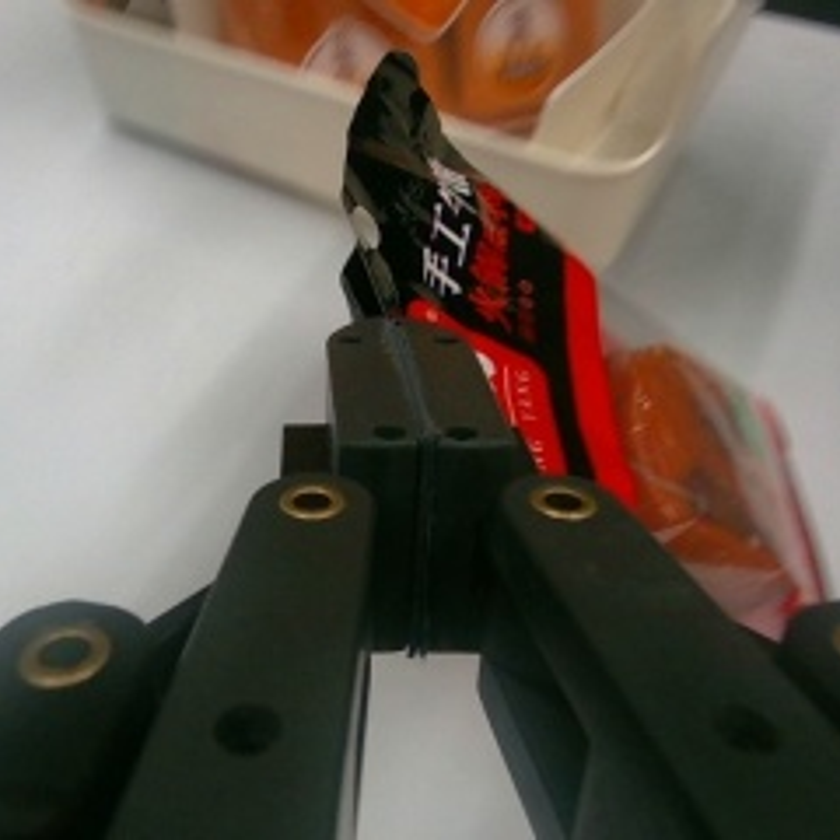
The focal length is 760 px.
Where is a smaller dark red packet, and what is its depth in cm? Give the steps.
Pixel: (460, 267)
Edges: (347, 145), (631, 478)
Size in the image = √((631 − 347)² + (478 − 145)²) = 438 px
Actual size ≈ 8.2 cm
Depth = focal length × actual size ÷ size in the image = 760 × 8.2 ÷ 438 = 14.2 cm
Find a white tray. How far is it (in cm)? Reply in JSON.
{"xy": [201, 96], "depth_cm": 26.4}
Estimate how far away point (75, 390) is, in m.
0.224
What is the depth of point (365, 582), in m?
0.067
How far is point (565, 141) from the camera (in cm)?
23.4
